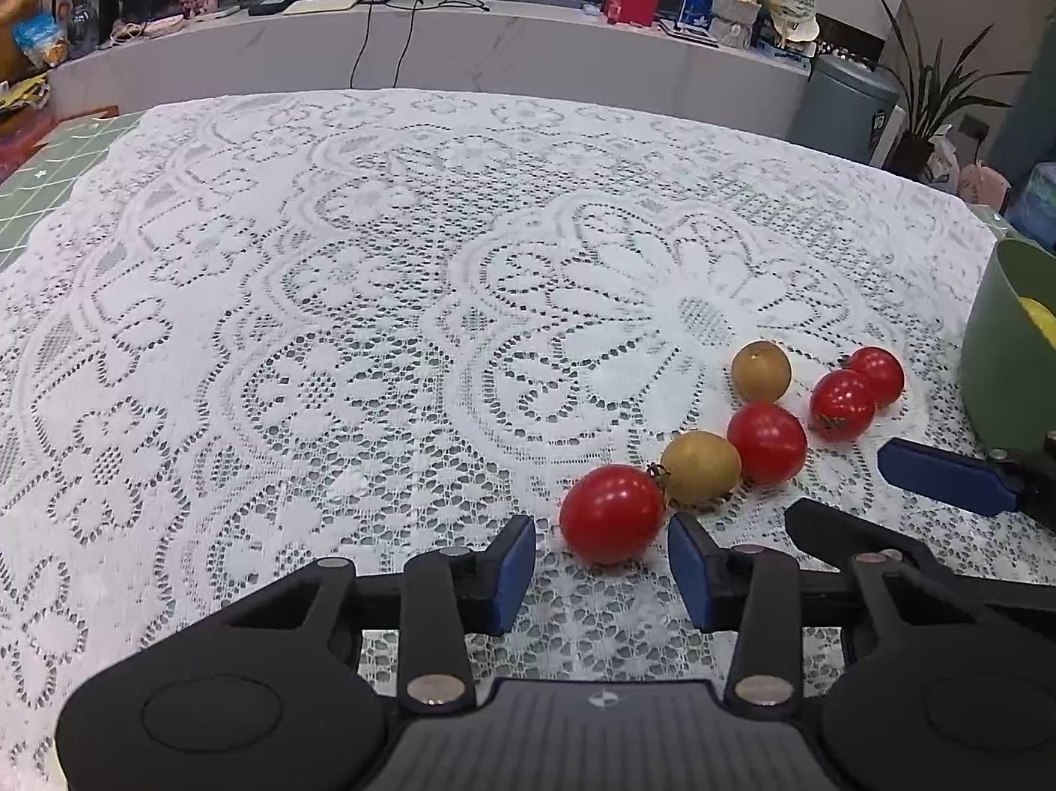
The real width of the red tomato at (613,510) is roughly 0.033 m.
In the real scene, the red tomato at (613,510) and the green bowl at (1021,392) are separated by 0.198 m, point to point.
Between the red tomato at (613,510) and the green bowl at (1021,392), the one more in the foreground is the red tomato.
